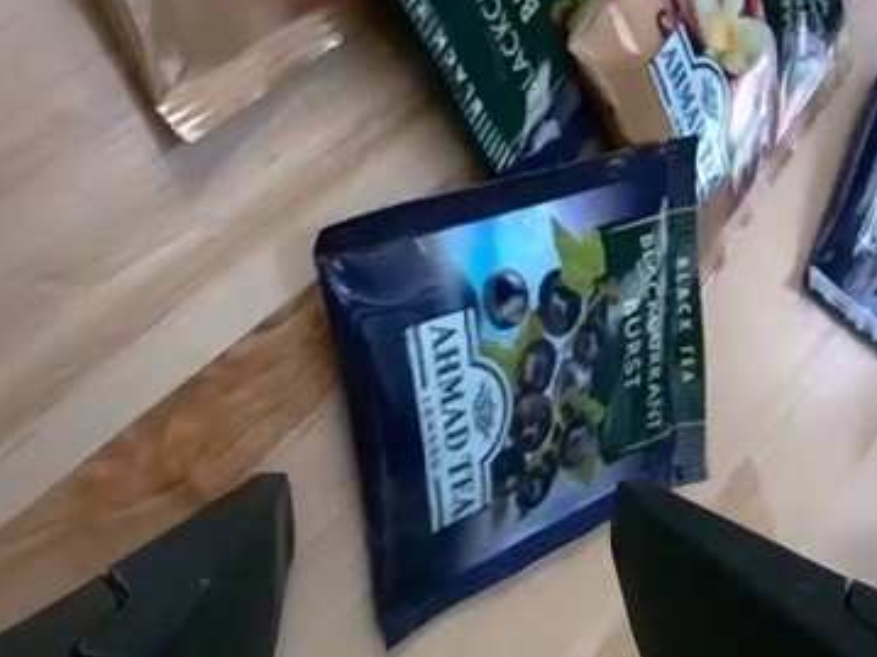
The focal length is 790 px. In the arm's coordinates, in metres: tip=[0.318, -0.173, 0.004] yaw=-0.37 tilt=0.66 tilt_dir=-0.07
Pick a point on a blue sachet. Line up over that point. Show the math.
Blue sachet: pixel (514, 384)
Going straight down, the gripper lands at: (435, 506)
Offset right in the picture ~ 0.013 m
Offset up in the picture ~ 0.017 m
Picture right, in the arm's axes = (cos(yaw), sin(yaw)) = (cos(-0.37), sin(-0.37)) = (0.932, -0.362)
Picture up, in the arm's axes = (-sin(yaw), cos(yaw)) = (0.362, 0.932)
Move = offset right * picture right + offset up * picture up = 0.013 * (0.932, -0.362) + 0.017 * (0.362, 0.932) = (0.018, 0.011) m
New position = tip + move = (0.318, -0.173) + (0.018, 0.011) = (0.336, -0.162) m
Length of the move = sqrt(0.018**2 + 0.011**2) = 0.021 m
Already lined up (within 0.02 m)? 0.021 >= 0.02, so no
